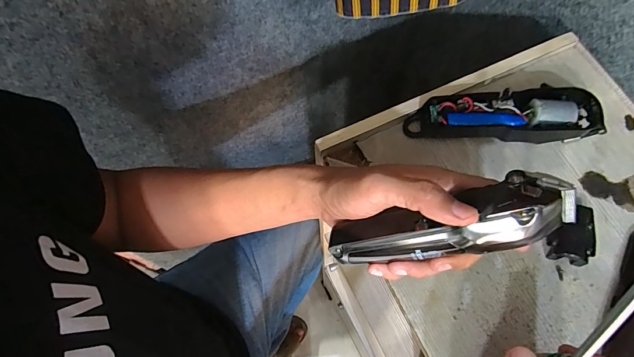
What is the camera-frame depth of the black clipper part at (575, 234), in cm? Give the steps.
Opposite edges: (577, 205), (577, 266)
Real size across the line of sight ≈ 5.4 cm
Apparent size = 266 − 205 = 61 px
Focal length ≈ 370 px
Depth = focal length × real size / apparent size = 370 × 5.4 / 61 = 32.8 cm
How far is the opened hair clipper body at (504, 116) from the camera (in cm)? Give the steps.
Opposite edges: (404, 121), (604, 121)
Real size across the line of sight ≈ 18.7 cm
Apparent size = 604 − 404 = 200 px
Depth = focal length × real size / apparent size = 370 × 18.7 / 200 = 34.6 cm
